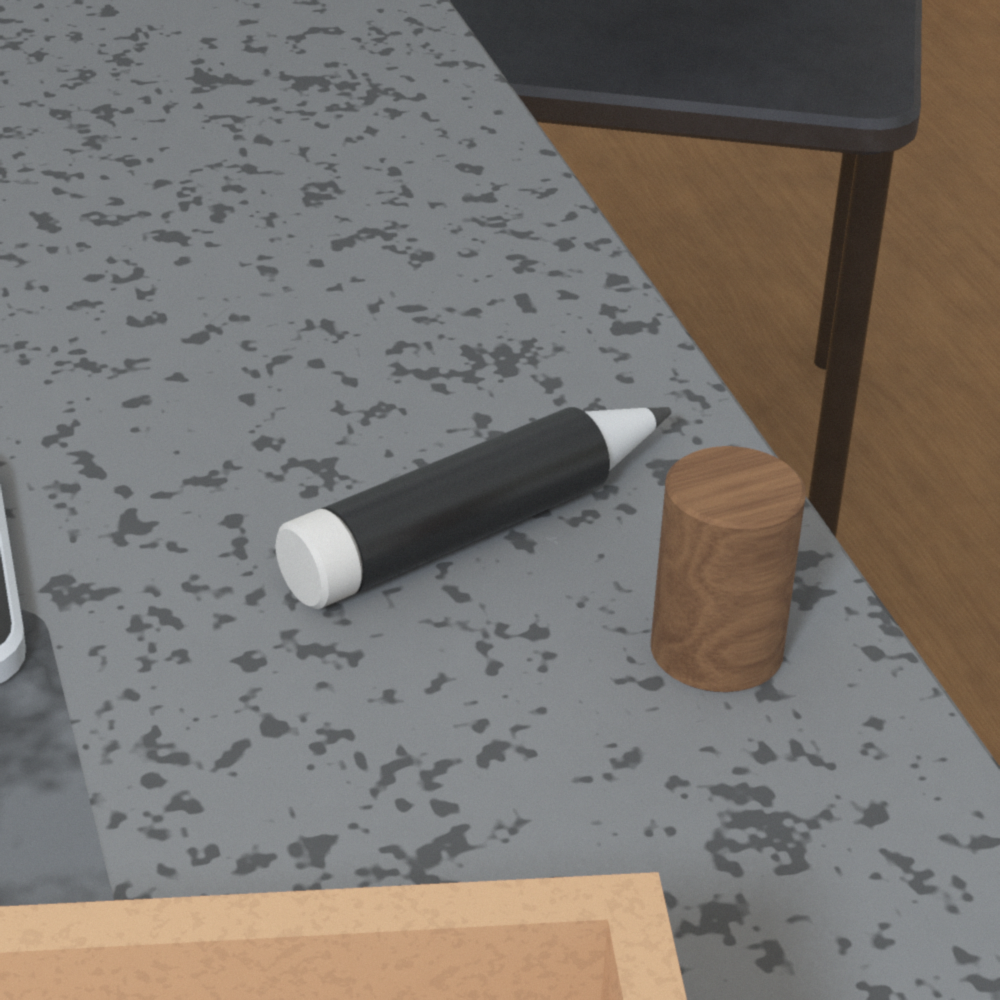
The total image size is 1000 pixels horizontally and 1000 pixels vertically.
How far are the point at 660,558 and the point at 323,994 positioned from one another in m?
0.160

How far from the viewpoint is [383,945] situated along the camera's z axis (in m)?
0.277

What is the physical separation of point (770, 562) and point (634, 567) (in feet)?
0.174

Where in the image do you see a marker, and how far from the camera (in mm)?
(455, 501), 450 mm

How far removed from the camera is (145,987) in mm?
277

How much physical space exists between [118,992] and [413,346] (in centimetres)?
26.8

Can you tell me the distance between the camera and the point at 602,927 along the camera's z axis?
0.917ft

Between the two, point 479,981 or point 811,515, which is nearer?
point 479,981

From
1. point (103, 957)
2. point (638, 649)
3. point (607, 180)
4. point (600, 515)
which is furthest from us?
point (607, 180)

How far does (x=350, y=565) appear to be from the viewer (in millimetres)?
437

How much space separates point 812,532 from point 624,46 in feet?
4.371

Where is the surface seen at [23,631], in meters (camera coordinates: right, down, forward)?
(-0.091, 0.025, 0.427)

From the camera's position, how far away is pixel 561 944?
0.281 metres

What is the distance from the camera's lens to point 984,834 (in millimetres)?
400

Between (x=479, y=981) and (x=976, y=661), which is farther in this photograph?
(x=976, y=661)

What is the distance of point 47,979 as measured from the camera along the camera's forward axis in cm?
27.5

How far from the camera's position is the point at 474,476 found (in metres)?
0.454

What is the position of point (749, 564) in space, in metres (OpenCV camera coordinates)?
(0.046, 0.012, 0.410)
